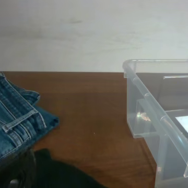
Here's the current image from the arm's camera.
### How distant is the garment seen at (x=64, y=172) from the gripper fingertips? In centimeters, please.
about 20.5 centimeters

